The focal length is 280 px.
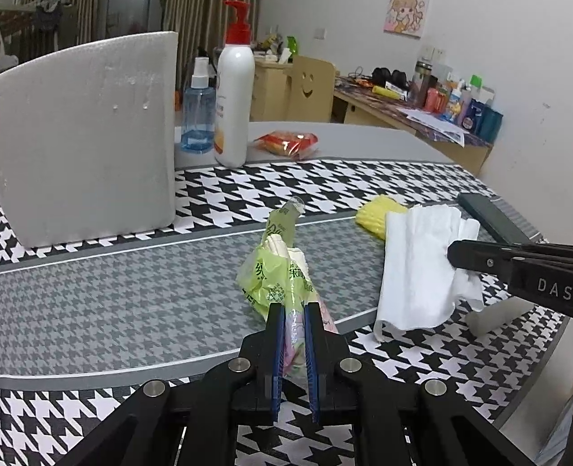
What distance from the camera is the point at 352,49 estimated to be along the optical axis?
1.557m

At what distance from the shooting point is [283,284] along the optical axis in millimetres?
123

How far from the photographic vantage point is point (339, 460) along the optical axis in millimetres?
107

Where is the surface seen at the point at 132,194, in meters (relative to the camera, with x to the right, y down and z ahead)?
(-0.121, -0.030, 0.193)

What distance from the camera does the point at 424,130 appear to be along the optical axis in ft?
2.250

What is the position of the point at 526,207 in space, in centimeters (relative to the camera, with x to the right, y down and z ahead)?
(97.6, -11.2, 81.1)

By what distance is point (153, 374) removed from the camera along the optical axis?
0.429 ft

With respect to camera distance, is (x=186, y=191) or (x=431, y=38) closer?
(x=186, y=191)

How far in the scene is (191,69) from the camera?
2.649 m

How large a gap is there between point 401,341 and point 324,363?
11.7 cm

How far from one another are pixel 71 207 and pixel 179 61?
358.4 centimetres

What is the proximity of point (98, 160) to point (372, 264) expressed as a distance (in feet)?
0.768

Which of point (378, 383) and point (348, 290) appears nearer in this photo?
point (378, 383)

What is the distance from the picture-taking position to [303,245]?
0.235m

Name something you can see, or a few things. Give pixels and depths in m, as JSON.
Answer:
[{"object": "red packet", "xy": [289, 142], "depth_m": 0.359}, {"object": "spray bottle", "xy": [198, 115], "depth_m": 0.321}, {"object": "houndstooth table runner", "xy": [89, 300], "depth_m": 0.158}, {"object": "green tissue pack", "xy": [278, 277], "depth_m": 0.125}, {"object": "white cloth", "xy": [417, 268], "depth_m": 0.175}, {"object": "red-pump lotion bottle", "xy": [235, 92], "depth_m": 0.266}]

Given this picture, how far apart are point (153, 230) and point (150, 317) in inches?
3.54

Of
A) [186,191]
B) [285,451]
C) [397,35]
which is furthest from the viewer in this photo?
[397,35]

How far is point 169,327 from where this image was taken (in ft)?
0.516
